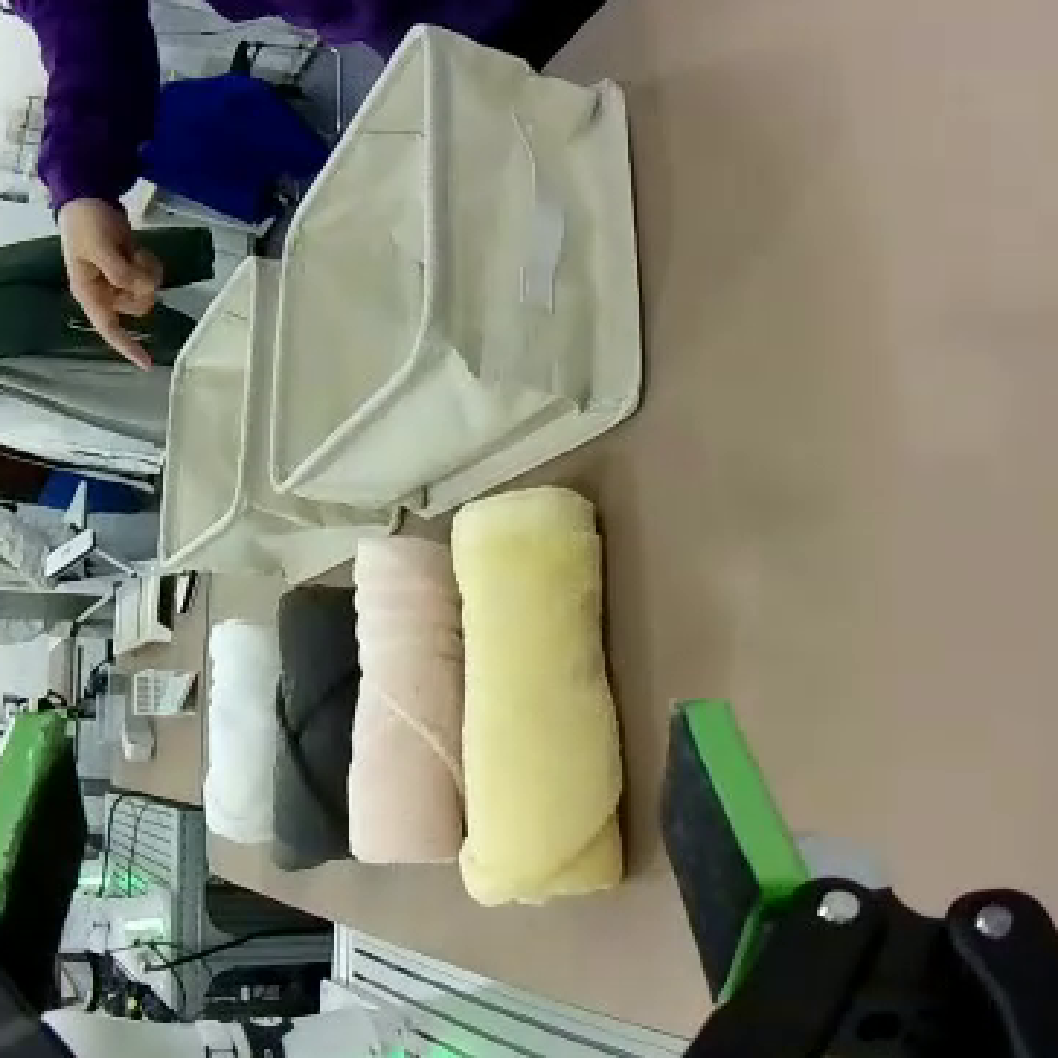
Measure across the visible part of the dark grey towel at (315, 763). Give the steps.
Actual span ≈ 21.2 cm
Edge pixels: (312, 865), (321, 589)
Apparent span = √((321 - 312)² + (865 - 589)²) = 276 px
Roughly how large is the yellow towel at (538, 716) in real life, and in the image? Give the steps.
Actual span ≈ 21.0 cm
Edge pixels: (534, 489), (542, 899)
Apparent span = √((542 - 534)² + (899 - 489)²) = 410 px
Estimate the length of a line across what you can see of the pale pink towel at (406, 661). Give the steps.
Actual span ≈ 20.8 cm
Edge pixels: (406, 539), (406, 861)
Apparent span = 861 - 539 = 322 px
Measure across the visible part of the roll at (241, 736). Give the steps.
Actual span ≈ 20.7 cm
Edge pixels: (237, 841), (246, 623)
Apparent span = √((246 - 237)² + (841 - 623)²) = 218 px
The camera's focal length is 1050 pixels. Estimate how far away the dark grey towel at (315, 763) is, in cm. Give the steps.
Distance = focal length × actual span / apparent span = 1050 × 21.2 / 276 = 80.7 cm
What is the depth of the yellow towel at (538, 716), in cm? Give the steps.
Distance = focal length × actual span / apparent span = 1050 × 21.0 / 410 = 53.8 cm
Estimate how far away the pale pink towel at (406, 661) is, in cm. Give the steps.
Distance = focal length × actual span / apparent span = 1050 × 20.8 / 322 = 67.8 cm
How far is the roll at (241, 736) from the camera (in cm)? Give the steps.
Distance = focal length × actual span / apparent span = 1050 × 20.7 / 218 = 99.7 cm
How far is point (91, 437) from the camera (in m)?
2.28
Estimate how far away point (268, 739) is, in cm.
93.7
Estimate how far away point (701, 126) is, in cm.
52.7
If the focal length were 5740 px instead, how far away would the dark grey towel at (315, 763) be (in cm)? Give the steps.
Distance = focal length × actual span / apparent span = 5740 × 21.2 / 276 = 440.9 cm
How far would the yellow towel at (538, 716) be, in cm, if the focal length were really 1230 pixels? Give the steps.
Distance = focal length × actual span / apparent span = 1230 × 21.0 / 410 = 63.0 cm
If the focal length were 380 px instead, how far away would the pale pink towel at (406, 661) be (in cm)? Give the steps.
Distance = focal length × actual span / apparent span = 380 × 20.8 / 322 = 24.5 cm
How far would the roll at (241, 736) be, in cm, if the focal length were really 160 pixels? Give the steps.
Distance = focal length × actual span / apparent span = 160 × 20.7 / 218 = 15.2 cm
